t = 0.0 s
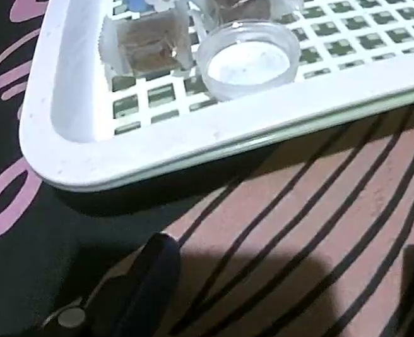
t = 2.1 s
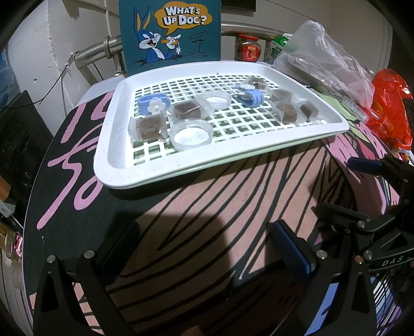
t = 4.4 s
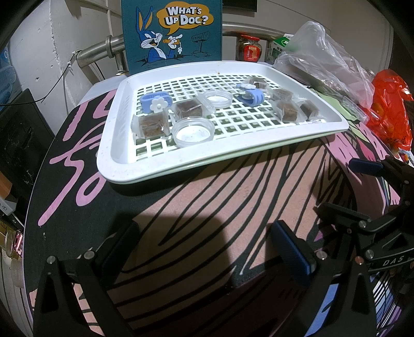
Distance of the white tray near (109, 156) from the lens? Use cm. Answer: roughly 11 centimetres
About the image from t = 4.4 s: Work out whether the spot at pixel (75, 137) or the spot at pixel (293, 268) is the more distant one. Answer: the spot at pixel (75, 137)
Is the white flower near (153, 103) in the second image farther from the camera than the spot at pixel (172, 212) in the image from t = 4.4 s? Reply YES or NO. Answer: YES
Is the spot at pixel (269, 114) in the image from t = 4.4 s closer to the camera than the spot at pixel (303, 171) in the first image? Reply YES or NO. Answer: NO
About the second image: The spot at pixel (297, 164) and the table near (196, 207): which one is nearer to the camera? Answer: the table near (196, 207)
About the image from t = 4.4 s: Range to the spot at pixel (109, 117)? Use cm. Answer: roughly 15 centimetres
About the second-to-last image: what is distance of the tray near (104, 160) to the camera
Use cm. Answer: roughly 11 centimetres
